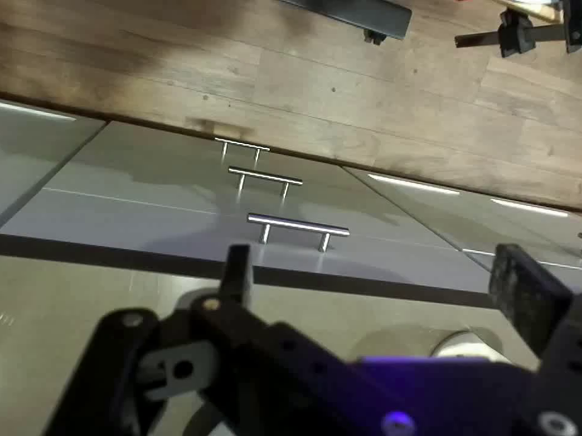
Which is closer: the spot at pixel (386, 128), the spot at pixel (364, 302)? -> spot at pixel (364, 302)
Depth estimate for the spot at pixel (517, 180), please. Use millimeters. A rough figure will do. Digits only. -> 1531
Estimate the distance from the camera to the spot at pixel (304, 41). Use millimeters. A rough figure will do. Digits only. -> 1270
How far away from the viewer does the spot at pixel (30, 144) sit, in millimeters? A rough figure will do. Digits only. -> 777
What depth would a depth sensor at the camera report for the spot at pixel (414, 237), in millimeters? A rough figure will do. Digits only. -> 743
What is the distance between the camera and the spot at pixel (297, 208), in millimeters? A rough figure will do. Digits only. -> 750
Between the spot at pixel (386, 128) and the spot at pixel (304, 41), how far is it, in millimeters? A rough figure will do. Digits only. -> 363
